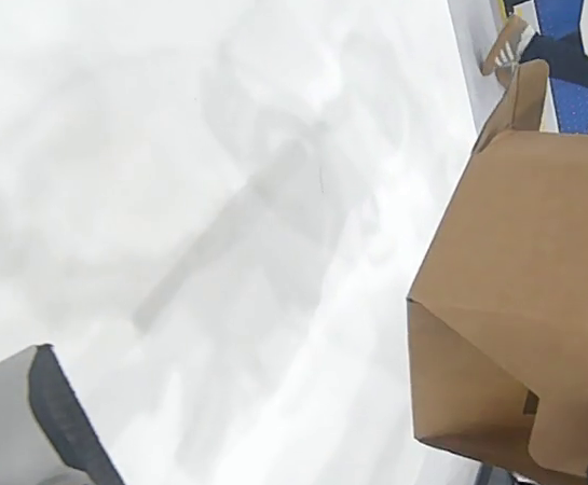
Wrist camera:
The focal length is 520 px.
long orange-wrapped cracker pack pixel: no long orange-wrapped cracker pack visible
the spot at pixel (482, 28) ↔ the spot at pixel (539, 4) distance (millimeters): 467
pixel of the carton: (566, 281)
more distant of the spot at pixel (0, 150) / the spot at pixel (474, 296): spot at pixel (0, 150)
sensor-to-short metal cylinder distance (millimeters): not in frame
